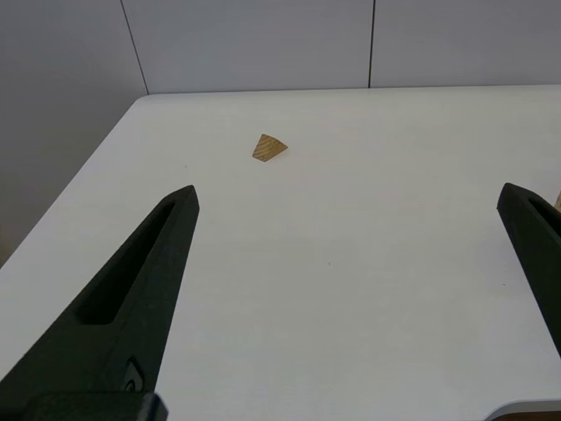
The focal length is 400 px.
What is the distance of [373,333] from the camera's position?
320mm

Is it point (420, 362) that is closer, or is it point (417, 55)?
point (420, 362)

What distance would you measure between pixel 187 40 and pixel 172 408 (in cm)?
58.1

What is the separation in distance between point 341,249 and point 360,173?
0.137 meters

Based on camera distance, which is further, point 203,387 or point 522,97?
point 522,97

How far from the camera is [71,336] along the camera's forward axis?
0.071m

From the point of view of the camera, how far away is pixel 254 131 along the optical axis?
606 millimetres

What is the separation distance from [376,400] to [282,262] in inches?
6.13

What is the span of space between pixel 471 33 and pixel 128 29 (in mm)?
563

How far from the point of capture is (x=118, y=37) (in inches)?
27.24

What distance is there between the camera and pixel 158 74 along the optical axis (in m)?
0.725

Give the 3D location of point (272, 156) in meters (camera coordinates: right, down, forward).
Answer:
(-0.009, -0.072, 0.545)

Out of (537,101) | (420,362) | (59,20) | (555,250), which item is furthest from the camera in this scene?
(59,20)

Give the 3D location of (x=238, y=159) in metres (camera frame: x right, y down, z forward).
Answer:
(-0.054, -0.068, 0.545)

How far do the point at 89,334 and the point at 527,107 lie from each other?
715 mm

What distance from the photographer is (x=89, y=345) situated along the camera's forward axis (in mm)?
68

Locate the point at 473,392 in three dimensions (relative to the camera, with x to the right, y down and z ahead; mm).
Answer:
(140, 132, 274)

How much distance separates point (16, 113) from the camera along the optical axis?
802mm

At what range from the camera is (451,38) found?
0.641m

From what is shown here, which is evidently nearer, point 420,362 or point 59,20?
point 420,362

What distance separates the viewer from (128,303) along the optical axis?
7.9 centimetres

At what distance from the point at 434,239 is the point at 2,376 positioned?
1.263 ft

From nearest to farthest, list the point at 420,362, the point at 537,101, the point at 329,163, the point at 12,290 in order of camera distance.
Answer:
the point at 420,362 < the point at 12,290 < the point at 329,163 < the point at 537,101
